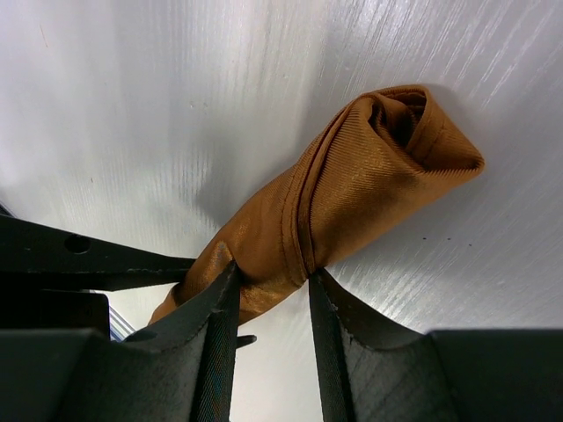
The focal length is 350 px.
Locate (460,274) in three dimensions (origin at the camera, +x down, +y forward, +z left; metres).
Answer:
(0.021, 0.115, -0.061)

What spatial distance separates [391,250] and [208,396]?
0.082 m

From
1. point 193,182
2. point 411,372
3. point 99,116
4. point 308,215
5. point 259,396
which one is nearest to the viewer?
point 411,372

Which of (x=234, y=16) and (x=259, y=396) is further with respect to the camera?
(x=259, y=396)

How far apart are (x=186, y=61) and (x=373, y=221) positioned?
0.321ft

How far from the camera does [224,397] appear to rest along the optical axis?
0.091 meters

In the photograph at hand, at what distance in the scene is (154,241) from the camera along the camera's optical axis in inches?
9.62

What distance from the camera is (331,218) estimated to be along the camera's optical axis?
0.117 m

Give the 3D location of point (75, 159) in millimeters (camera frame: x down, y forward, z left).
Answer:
(-39, 255, 153)

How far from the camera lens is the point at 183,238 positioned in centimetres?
21.7

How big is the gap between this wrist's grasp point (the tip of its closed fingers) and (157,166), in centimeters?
9.2

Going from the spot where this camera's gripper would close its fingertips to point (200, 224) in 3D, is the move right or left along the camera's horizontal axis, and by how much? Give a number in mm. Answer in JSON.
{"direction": "left", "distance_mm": 44}

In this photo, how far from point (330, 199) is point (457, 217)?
0.130 ft

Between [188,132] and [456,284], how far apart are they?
128mm

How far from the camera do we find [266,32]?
0.112m

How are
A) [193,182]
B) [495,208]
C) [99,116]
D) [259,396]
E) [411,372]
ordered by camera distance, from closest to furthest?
[411,372] → [495,208] → [193,182] → [99,116] → [259,396]

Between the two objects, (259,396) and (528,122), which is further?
(259,396)

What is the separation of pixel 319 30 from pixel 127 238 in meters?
0.230

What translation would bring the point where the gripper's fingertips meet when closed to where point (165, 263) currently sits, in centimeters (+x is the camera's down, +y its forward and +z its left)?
(0.3, 1.2, 5.1)

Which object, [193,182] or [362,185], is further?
[193,182]

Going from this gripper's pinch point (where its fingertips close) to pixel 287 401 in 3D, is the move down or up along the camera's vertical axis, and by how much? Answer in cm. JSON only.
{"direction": "down", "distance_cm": 11.8}

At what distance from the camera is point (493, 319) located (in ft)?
0.380

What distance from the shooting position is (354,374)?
2.30 inches

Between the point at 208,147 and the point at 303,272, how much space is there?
0.234 feet

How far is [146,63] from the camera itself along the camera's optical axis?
0.154 metres

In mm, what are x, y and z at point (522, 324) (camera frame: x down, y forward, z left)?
(37, 111, -79)

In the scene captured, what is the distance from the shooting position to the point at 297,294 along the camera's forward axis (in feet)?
0.576
